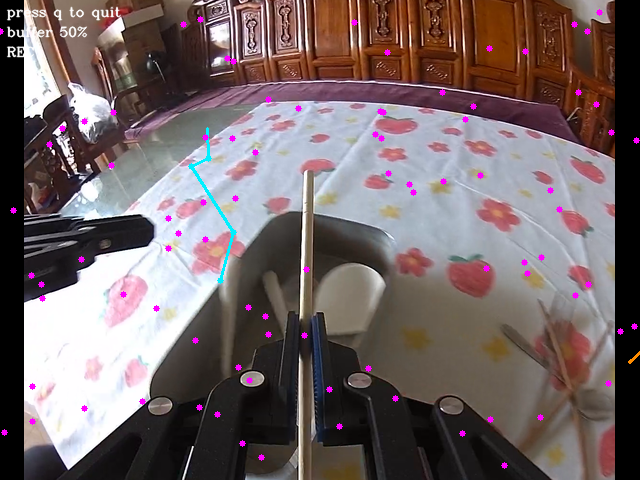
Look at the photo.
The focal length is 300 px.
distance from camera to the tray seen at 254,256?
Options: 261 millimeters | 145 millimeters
261 millimeters
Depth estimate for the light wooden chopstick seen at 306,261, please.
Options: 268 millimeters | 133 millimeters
133 millimeters
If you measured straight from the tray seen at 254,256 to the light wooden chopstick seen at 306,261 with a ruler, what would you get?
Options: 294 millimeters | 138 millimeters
138 millimeters
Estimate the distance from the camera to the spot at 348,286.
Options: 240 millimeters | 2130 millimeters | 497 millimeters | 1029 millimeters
240 millimeters
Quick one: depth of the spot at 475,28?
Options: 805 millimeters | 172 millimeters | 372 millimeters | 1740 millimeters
805 millimeters
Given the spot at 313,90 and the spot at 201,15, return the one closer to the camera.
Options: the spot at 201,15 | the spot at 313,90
the spot at 313,90
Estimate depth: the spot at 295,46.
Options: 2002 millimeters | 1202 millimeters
1202 millimeters
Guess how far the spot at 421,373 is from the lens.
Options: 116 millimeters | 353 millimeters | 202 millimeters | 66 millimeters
202 millimeters
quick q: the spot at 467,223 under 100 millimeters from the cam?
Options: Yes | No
No
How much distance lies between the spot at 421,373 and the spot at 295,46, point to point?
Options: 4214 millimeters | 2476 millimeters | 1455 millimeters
1455 millimeters
